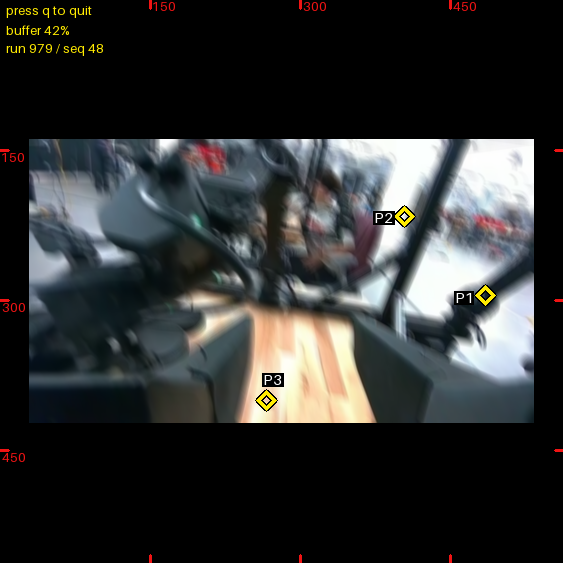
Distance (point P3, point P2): 489.9 cm
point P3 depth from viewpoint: 44.2 cm
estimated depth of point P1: 71.6 cm
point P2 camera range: 457.2 cm
